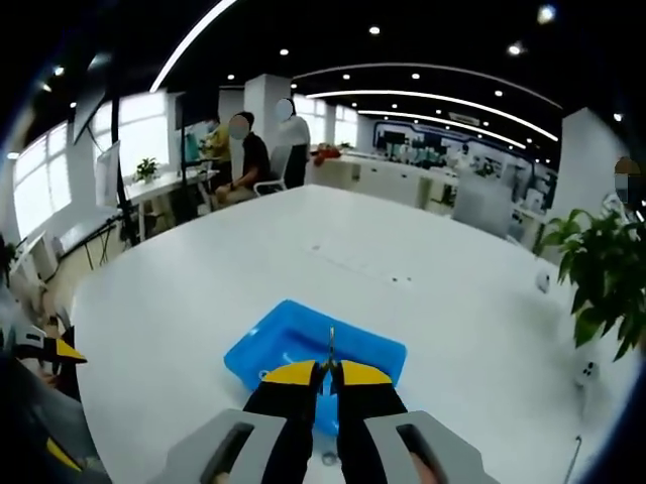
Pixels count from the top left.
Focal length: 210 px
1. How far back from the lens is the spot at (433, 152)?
4.243m or so.
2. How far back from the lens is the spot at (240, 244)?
0.503m or so.
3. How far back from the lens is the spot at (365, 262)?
0.455m or so.
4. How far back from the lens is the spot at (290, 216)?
0.682m or so.
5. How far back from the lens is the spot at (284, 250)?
0.486m or so.
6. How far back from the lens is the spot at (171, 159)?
3.048m or so.
